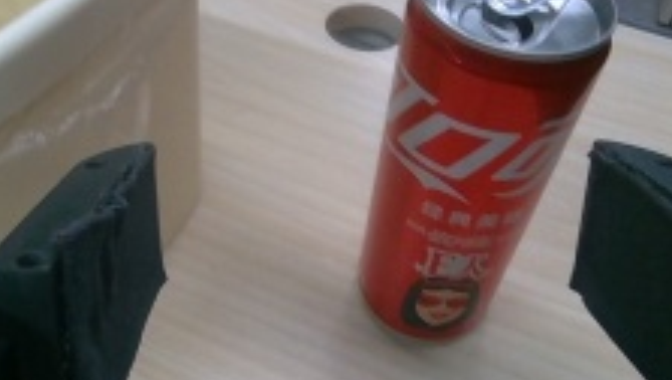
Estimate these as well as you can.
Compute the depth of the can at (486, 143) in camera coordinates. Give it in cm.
Approx. 18.0 centimeters.
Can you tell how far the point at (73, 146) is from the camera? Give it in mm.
Approx. 178 millimeters.
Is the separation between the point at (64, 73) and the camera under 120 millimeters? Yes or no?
No.
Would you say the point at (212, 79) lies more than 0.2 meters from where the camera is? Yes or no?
Yes.
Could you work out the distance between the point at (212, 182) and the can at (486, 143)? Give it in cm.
Approx. 16.7 centimeters.
